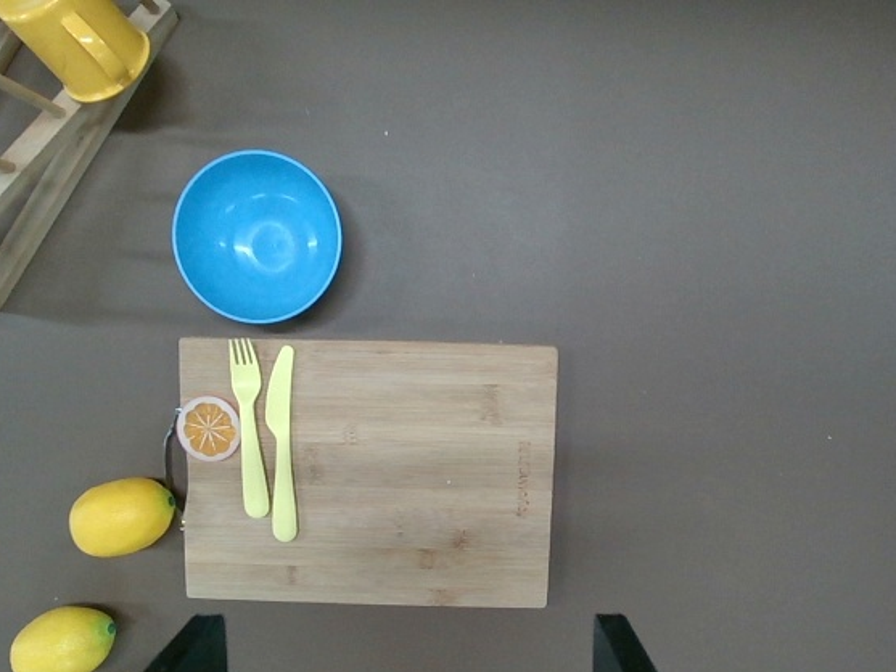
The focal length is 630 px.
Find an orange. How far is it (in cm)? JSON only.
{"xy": [208, 422], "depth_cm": 54.2}
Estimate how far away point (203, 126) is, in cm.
53.2
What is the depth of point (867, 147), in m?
0.531
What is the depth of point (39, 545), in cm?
57.3
